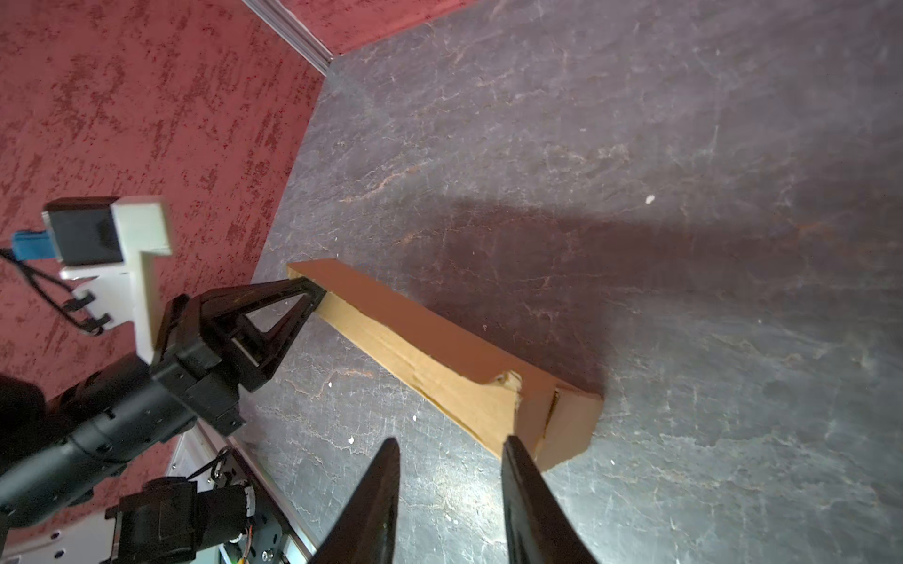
| the cardboard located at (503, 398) horizontal side vs hand | Right. |
